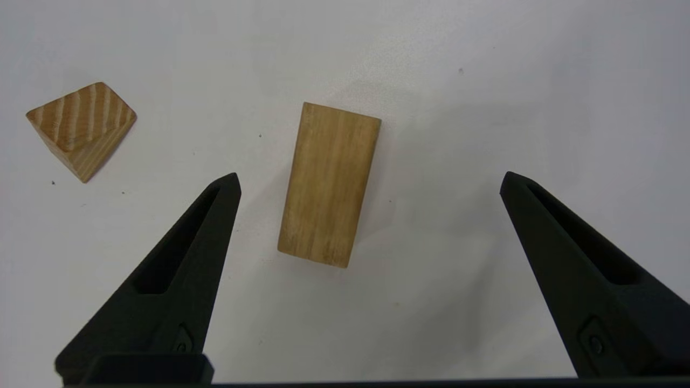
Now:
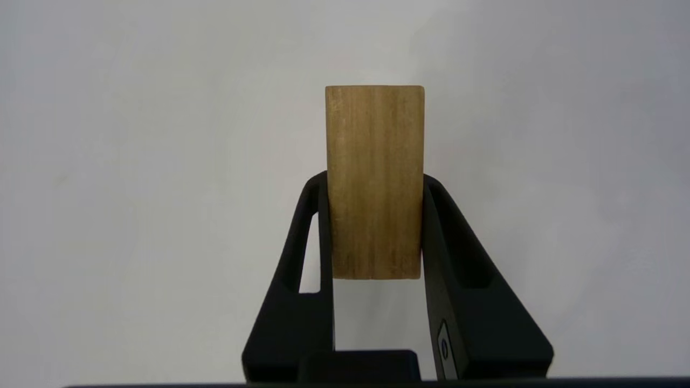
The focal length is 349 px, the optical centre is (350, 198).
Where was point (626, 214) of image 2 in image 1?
out of view
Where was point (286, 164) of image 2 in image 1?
out of view
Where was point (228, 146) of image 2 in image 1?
out of view
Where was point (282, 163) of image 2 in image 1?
out of view
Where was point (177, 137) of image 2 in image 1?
out of view
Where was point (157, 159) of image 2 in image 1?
out of view
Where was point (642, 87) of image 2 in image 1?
out of view
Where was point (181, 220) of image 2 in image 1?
out of view
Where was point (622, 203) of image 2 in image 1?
out of view
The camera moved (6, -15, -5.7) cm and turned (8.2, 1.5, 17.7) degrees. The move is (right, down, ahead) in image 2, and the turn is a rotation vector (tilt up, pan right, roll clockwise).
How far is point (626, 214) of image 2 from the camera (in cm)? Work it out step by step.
Match in image 1: out of view, so can't triangulate
Depth ≈ 19.6 cm
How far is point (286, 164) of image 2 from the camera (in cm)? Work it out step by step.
Match in image 1: out of view, so can't triangulate
Depth ≈ 20.4 cm
